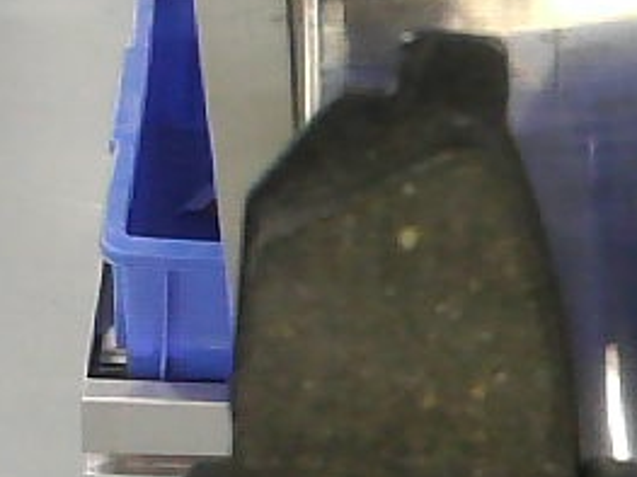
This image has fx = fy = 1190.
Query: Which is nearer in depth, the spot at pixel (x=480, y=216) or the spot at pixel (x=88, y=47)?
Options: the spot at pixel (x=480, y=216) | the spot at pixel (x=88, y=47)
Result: the spot at pixel (x=480, y=216)
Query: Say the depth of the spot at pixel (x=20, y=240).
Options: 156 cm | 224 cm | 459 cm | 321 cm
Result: 156 cm
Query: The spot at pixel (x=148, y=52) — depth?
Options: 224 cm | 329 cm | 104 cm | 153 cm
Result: 104 cm
